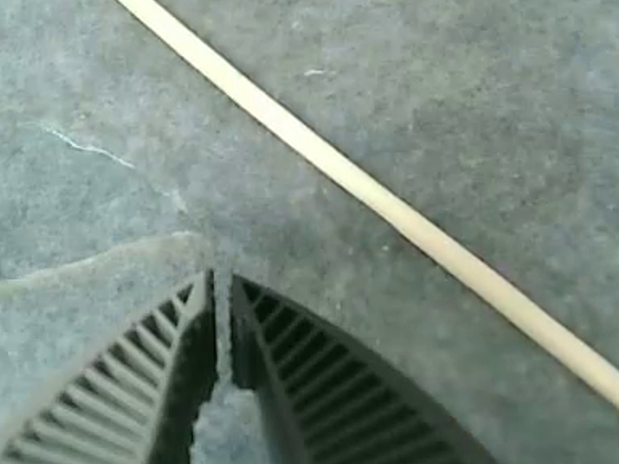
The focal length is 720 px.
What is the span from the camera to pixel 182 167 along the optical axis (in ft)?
0.556

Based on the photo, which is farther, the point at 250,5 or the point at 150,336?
the point at 250,5

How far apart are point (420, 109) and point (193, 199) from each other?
0.186 ft

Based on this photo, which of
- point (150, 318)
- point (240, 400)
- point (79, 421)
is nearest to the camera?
point (79, 421)

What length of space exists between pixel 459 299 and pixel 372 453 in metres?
0.078

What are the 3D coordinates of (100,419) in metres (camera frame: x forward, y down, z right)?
(0.094, 0.024, -0.027)

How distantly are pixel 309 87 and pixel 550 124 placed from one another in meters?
0.056

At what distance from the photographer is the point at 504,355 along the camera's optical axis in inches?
6.28

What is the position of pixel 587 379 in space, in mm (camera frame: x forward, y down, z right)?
(157, 30, 58)

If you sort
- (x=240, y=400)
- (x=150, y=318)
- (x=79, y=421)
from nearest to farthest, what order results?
(x=79, y=421)
(x=150, y=318)
(x=240, y=400)

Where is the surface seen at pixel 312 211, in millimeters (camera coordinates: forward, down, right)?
(166, -5, 1)

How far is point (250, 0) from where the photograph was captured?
0.174 meters

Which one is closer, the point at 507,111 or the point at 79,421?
the point at 79,421

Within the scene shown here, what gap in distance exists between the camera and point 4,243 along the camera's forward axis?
0.168 metres

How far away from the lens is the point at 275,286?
6.47 inches

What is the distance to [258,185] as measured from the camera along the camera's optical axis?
0.168 m

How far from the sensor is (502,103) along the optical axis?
16.8cm

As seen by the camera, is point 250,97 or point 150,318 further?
point 250,97

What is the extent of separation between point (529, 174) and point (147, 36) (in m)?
0.096

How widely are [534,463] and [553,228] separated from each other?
49 millimetres

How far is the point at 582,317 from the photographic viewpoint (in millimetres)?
160

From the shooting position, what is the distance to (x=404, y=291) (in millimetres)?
162

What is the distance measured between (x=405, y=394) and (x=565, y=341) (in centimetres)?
7.2
